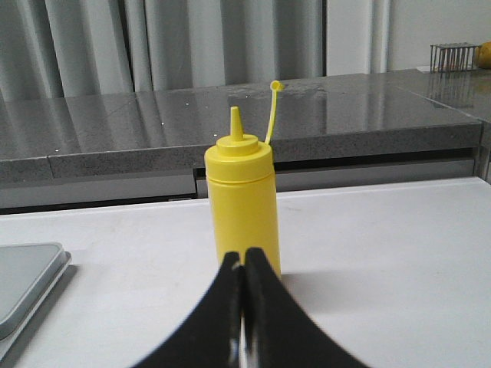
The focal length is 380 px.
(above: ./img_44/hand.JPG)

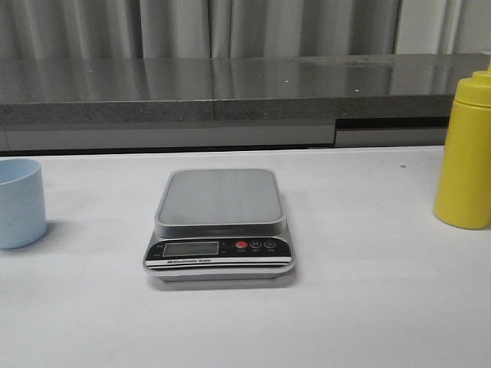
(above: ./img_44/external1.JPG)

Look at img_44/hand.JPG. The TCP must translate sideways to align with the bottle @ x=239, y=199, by 0.7 cm to the left.
